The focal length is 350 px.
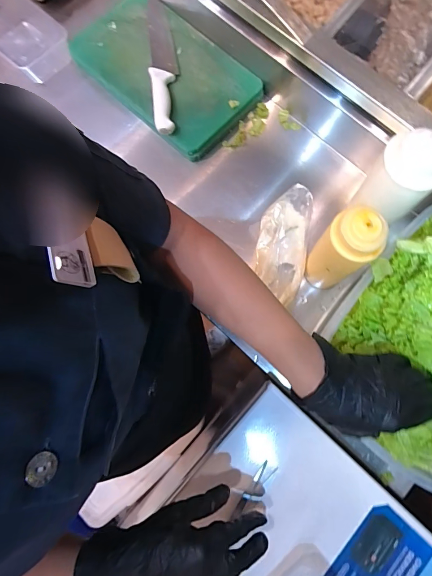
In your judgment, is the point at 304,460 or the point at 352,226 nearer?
the point at 352,226

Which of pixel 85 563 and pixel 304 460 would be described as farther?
pixel 304 460

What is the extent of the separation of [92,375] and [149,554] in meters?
0.234

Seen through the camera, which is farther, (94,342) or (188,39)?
(188,39)

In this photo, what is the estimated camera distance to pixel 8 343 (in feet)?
0.646

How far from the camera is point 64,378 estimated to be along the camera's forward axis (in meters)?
0.225

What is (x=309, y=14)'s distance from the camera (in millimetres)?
573

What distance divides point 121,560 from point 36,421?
0.233 metres

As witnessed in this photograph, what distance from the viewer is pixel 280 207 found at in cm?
52.7

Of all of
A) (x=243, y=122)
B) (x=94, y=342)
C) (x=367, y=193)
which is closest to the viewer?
(x=94, y=342)

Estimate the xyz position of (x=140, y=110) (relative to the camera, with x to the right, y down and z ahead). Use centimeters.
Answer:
(-13.3, -33.0, 63.6)

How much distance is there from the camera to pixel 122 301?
0.869 ft

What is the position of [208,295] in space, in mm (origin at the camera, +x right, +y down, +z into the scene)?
(-4, 5, 350)

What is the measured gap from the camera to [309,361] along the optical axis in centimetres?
32.7

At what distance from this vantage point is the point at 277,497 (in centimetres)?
48.6

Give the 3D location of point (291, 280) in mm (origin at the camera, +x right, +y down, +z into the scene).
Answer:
(127, -15, 549)

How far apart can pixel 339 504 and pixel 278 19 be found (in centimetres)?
70.5

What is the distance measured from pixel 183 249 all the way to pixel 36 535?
0.231 meters

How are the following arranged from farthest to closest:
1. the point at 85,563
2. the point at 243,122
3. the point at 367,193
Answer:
the point at 243,122
the point at 367,193
the point at 85,563

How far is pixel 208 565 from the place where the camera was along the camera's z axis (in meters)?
0.365

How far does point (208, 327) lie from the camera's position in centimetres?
126.2

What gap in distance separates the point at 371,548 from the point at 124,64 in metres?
0.855

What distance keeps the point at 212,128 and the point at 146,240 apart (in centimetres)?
37.3
